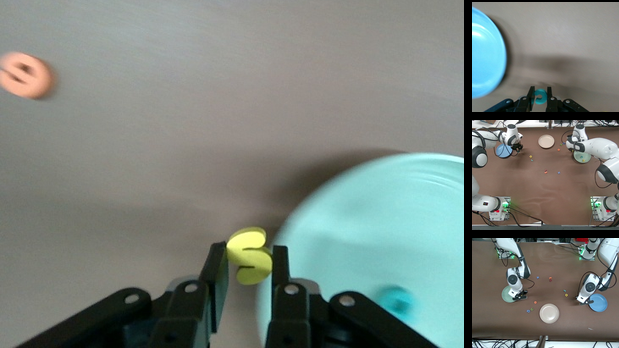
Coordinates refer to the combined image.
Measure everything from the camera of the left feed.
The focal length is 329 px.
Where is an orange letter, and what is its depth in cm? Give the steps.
Location: (26, 75)
Edge pixels: (20, 96), (31, 55)
Span in the image = sqrt((31 - 20)^2 + (96 - 55)^2) = 42 px
True span: about 2.6 cm
Depth = focal length * true span / span in the image = 329 * 2.6 / 42 = 20.4 cm
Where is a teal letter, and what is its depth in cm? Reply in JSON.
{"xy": [396, 301], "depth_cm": 22.9}
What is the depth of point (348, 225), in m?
0.220
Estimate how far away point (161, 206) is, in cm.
22.0
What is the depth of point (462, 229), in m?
0.225
